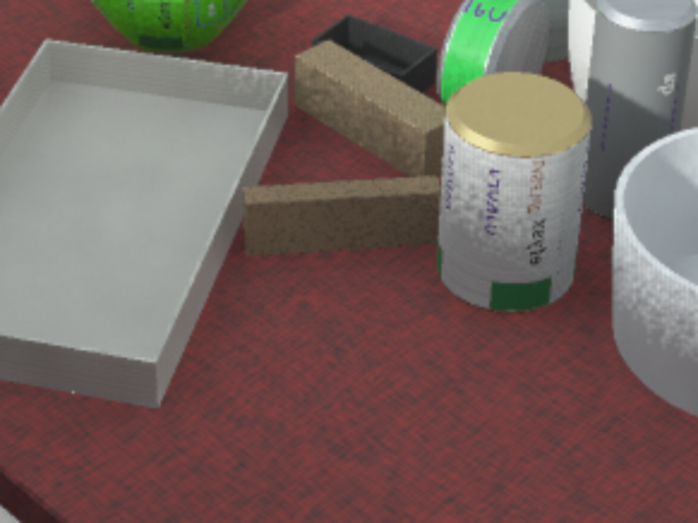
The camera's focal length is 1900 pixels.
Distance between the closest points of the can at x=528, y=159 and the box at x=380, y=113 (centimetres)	5 centimeters
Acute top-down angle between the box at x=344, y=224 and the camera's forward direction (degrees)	82°
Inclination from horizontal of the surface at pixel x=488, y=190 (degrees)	90°
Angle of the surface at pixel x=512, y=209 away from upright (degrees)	0°
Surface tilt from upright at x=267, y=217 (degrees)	0°
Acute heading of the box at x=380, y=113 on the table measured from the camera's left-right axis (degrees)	46°
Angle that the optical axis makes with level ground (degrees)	39°
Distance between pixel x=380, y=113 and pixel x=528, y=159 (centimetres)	17 centimeters
